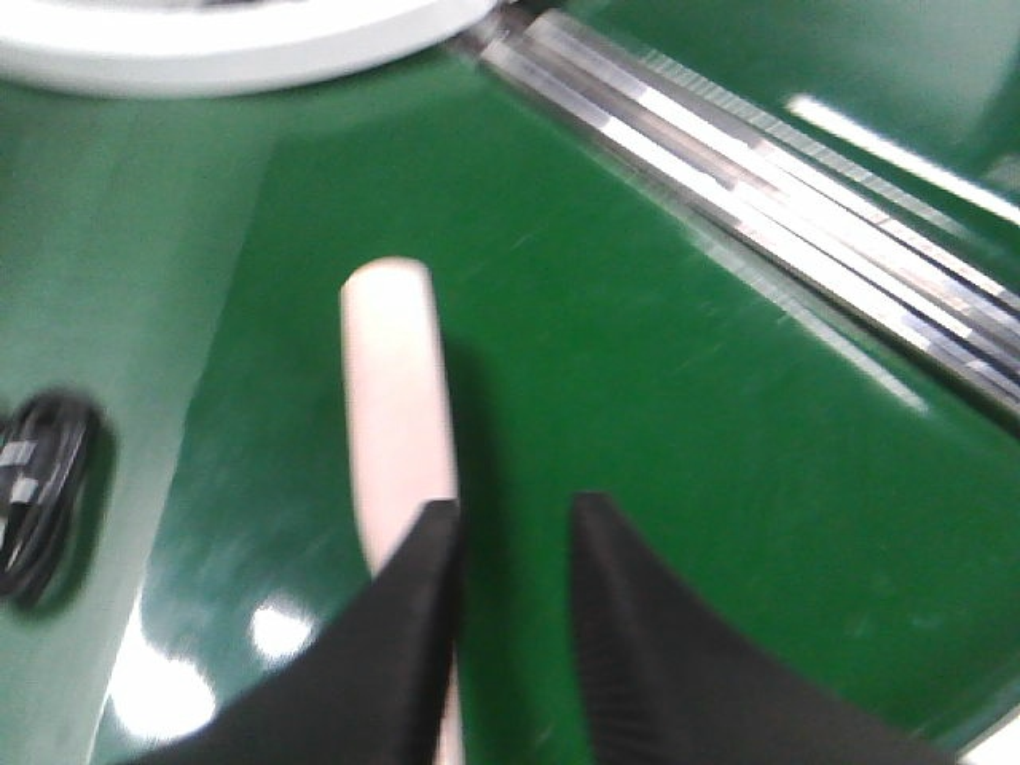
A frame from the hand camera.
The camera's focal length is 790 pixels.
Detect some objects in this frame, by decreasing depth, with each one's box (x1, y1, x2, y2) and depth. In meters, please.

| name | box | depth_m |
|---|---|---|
| white round plate | [0, 0, 497, 97] | 0.503 |
| black cable bundle | [0, 390, 100, 602] | 0.351 |
| pale pink stick | [339, 257, 464, 765] | 0.313 |

